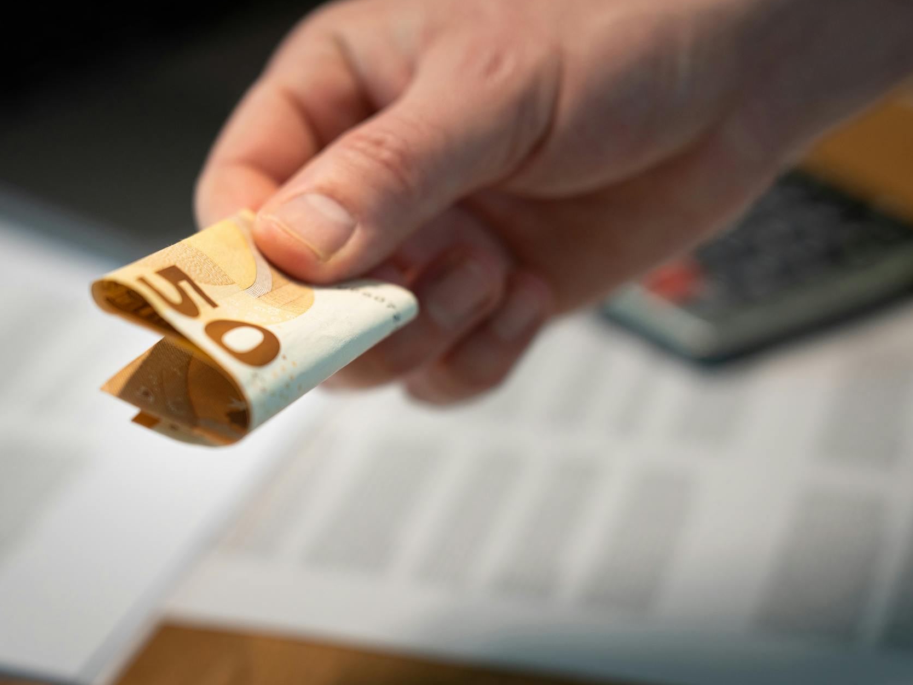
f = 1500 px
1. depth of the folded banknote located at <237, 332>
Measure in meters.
0.329 meters.
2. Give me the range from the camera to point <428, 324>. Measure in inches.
18.0 inches.
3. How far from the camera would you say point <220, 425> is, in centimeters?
33.6 centimeters.
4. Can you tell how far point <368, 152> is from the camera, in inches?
15.1 inches.
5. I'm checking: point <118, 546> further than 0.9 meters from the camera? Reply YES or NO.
NO.
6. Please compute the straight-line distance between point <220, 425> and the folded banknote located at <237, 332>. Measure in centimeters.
2.3 centimeters.
